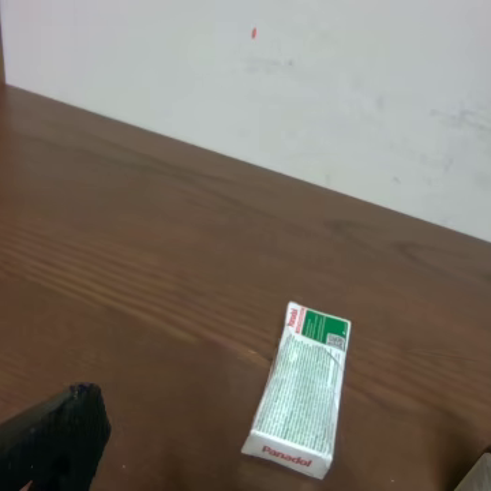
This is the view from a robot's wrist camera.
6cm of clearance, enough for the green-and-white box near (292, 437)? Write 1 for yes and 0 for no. 1
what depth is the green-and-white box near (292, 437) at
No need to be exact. ~25cm
